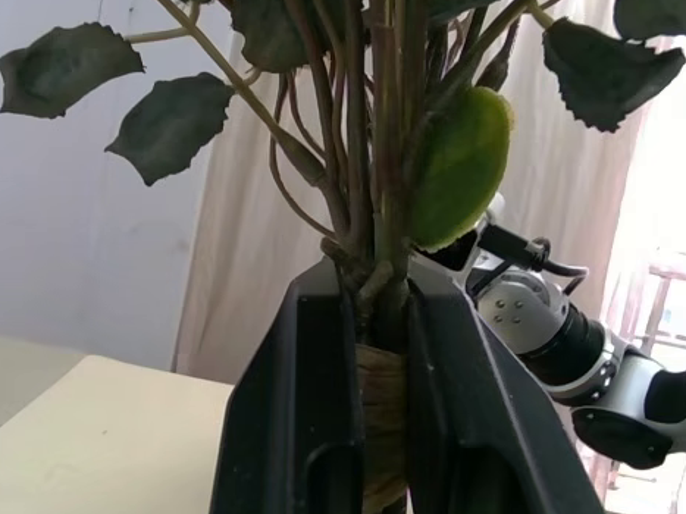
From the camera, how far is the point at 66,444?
1.702ft

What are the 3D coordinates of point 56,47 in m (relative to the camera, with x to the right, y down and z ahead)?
(-0.052, -0.038, 0.101)

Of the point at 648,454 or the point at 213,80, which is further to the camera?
the point at 648,454

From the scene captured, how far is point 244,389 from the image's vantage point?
0.236 ft

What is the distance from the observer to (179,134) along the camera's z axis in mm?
106

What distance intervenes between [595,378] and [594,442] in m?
0.05

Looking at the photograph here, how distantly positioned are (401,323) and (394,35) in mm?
40

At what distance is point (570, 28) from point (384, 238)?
0.05m

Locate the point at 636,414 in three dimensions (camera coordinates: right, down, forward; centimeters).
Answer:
(18.5, 9.9, 37.7)

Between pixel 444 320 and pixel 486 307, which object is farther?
pixel 486 307

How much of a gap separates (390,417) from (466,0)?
0.189 ft

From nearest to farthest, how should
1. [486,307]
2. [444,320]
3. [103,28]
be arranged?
1. [444,320]
2. [103,28]
3. [486,307]

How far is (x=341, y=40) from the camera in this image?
3.34 inches

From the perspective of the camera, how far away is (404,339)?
8.3 cm

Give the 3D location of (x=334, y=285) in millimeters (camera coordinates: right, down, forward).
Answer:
(-1, 4, 85)

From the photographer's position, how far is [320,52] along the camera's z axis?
87mm

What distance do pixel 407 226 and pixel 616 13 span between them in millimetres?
47

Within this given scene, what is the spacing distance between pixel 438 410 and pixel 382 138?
0.126 feet

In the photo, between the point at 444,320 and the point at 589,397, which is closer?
the point at 444,320

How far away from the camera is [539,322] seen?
352mm

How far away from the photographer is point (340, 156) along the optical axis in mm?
88

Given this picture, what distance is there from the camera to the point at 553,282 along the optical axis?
13.93 inches

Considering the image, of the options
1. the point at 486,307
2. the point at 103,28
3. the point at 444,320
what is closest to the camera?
the point at 444,320
